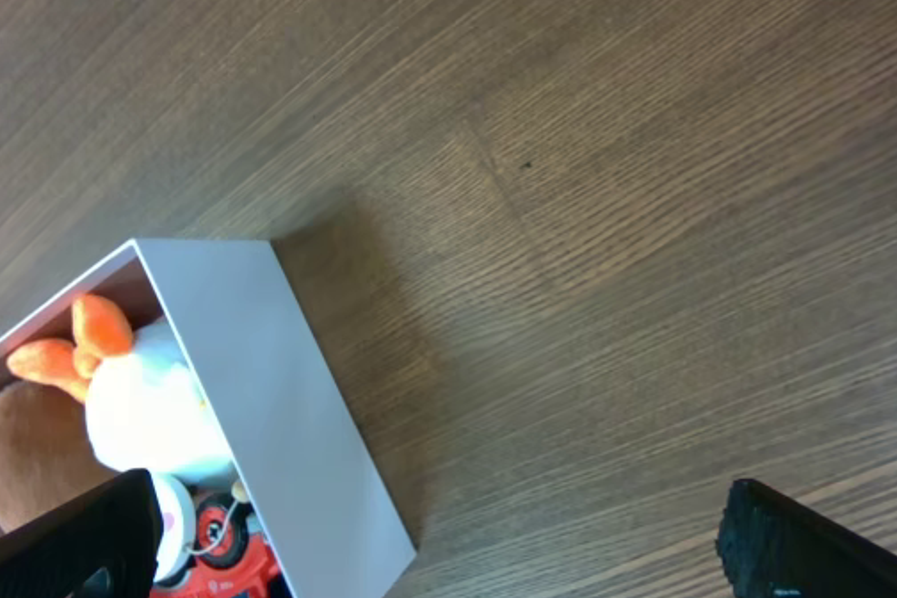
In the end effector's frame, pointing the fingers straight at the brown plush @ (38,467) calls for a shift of 20.9 cm to the left and 13.1 cm down.
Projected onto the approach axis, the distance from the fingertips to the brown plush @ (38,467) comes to 15.1 cm.
